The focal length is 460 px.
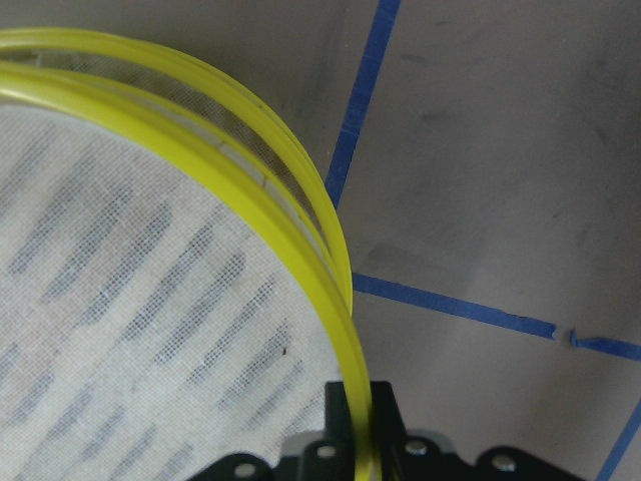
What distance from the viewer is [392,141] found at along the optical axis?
0.24 m

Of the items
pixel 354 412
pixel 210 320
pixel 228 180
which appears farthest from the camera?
pixel 210 320

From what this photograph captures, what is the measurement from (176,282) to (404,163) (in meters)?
0.14

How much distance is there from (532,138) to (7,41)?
0.779ft

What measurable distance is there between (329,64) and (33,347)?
17.3 centimetres

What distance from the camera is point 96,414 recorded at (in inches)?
6.57

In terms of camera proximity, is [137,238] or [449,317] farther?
[449,317]

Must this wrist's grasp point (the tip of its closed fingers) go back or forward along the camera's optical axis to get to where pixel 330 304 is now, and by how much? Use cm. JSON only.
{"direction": "back", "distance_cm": 3.4}

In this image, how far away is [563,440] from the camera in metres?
0.30

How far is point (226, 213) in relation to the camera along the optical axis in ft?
0.48

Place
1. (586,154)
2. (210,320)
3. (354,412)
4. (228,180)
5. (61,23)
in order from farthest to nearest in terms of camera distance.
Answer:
(586,154)
(61,23)
(210,320)
(354,412)
(228,180)

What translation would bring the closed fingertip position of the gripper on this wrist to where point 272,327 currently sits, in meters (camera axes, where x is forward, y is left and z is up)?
(0.001, 0.029, 0.029)

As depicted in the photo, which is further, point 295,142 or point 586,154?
point 586,154

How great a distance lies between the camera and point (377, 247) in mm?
256

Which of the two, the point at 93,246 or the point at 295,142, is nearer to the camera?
the point at 93,246

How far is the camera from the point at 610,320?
280 millimetres

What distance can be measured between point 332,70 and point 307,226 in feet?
0.40

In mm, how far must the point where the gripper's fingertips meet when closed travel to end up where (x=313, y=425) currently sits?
21

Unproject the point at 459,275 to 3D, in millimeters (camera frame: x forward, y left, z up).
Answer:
(264, -76, -21)

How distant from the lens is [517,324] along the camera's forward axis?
0.906 ft

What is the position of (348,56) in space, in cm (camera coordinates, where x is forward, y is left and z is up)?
(22.6, -1.0, 8.8)

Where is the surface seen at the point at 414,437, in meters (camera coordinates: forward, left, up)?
(0.117, -0.022, -0.051)

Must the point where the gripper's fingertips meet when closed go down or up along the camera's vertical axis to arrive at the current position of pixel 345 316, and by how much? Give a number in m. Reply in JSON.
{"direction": "up", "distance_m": 0.038}

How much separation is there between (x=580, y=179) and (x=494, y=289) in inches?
2.99

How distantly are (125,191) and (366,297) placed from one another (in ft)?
0.51

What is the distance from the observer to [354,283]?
0.854ft

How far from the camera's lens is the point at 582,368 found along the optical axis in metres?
0.29
